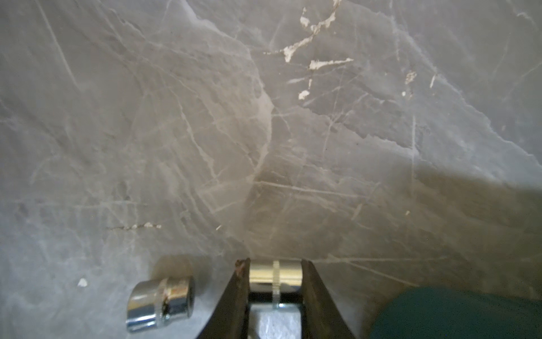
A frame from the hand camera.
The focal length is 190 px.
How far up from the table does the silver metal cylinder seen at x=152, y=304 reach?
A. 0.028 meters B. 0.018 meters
B
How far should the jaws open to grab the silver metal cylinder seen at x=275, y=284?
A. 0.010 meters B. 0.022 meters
B
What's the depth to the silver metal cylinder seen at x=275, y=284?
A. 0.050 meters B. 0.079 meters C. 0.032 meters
B
